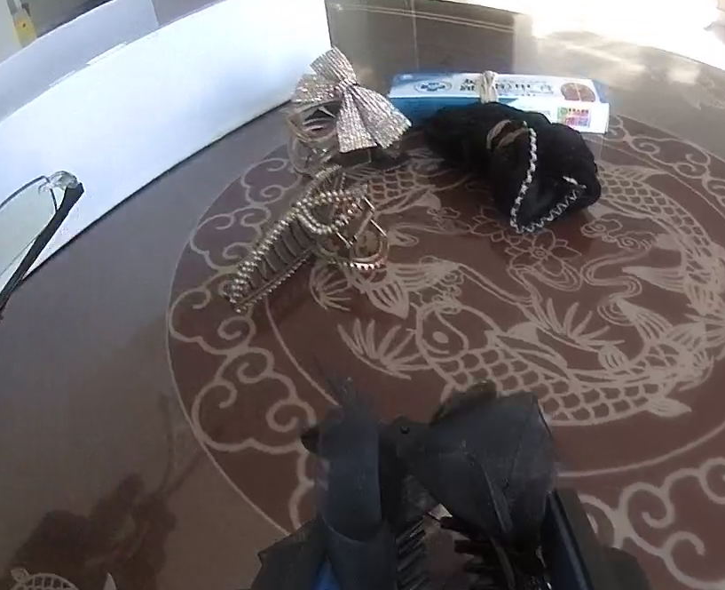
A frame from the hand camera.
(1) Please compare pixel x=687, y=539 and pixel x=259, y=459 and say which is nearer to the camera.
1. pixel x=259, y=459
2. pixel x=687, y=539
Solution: 2.
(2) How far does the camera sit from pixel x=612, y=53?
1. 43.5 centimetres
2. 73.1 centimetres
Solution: 1.
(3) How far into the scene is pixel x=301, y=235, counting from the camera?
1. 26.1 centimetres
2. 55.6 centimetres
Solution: 1.
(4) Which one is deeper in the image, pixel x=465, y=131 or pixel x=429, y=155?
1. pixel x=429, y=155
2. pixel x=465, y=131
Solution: 1.
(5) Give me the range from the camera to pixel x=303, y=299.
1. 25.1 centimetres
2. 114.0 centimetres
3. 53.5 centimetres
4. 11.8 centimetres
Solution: 1.
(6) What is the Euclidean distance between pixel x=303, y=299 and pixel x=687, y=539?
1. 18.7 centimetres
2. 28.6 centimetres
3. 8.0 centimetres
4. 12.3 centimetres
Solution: 1.
